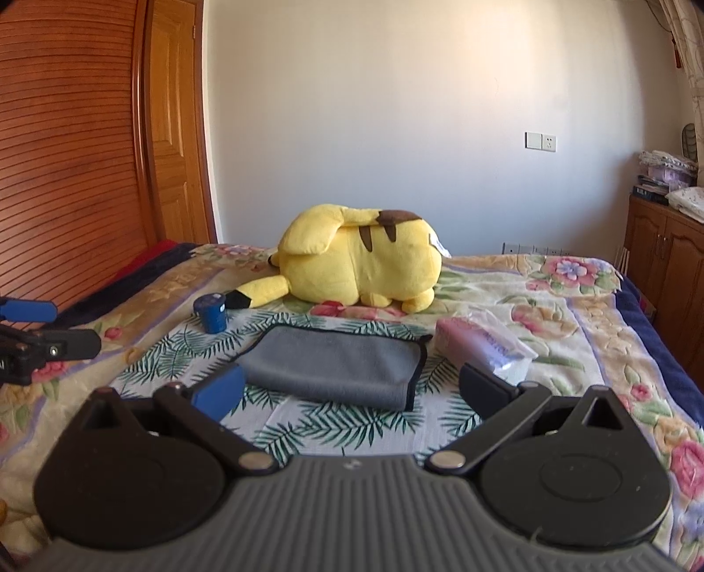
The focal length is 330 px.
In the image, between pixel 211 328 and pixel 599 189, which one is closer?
pixel 211 328

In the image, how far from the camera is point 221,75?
1563 mm

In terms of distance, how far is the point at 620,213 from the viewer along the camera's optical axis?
1.289 meters

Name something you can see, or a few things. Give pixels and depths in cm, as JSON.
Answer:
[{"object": "wooden door", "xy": [172, 132], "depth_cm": 146.8}]

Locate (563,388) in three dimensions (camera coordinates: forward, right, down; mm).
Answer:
(442, 347, 165)

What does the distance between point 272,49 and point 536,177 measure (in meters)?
1.592

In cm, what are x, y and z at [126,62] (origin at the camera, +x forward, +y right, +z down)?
(64.3, -71.5, -71.3)

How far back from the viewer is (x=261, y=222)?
1.923m

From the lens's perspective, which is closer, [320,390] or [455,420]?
[455,420]

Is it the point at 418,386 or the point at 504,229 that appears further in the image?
the point at 504,229

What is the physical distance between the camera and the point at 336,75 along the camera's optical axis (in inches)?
56.79

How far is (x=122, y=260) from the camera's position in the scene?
82.2 cm

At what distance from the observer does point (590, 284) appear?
73.9cm

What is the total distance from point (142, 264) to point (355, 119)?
123.6cm

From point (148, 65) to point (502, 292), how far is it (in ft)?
4.203

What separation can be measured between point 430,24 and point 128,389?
1.854m

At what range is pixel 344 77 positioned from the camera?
1.436m

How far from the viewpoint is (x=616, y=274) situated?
74.5 cm
